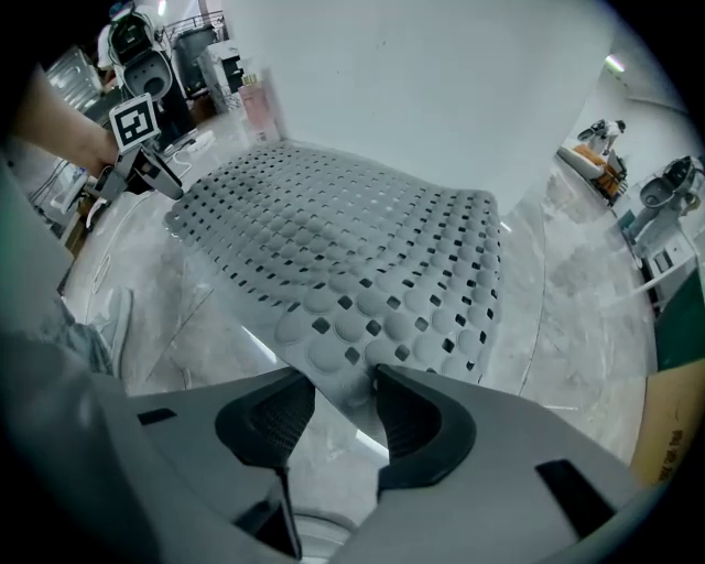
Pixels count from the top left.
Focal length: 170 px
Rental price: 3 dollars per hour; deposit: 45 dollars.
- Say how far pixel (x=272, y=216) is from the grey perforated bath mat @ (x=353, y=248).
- 12.1 centimeters
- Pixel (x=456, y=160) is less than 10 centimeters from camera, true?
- No
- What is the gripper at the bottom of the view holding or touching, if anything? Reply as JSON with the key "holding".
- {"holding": "grey perforated mat"}
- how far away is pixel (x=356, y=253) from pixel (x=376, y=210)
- 8.8 centimeters
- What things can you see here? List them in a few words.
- Grey mat with holes, gripper jaws, white wall, cardboard box, people, shoe
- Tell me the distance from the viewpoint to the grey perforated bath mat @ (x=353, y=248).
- 19.7 centimeters
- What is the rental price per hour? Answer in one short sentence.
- The rental price is 3 dollars per hour.
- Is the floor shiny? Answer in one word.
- Yes
